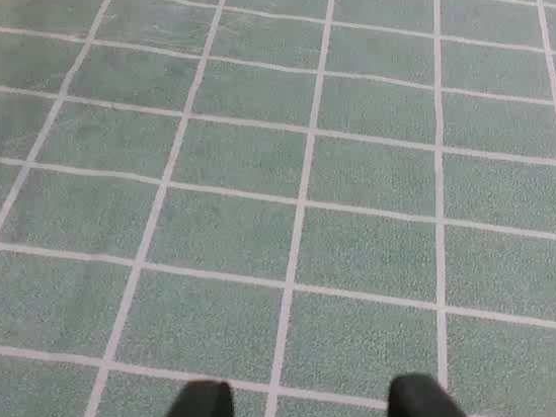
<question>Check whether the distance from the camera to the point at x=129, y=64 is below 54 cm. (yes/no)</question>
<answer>Yes.</answer>
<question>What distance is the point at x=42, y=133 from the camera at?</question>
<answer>34.0 cm.</answer>
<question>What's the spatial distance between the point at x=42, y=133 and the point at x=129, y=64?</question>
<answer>5.5 cm.</answer>
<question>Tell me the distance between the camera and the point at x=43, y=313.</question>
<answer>27.7 cm.</answer>
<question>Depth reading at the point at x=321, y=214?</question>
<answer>32.1 cm.</answer>
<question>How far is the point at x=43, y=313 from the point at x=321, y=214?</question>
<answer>10.1 cm.</answer>
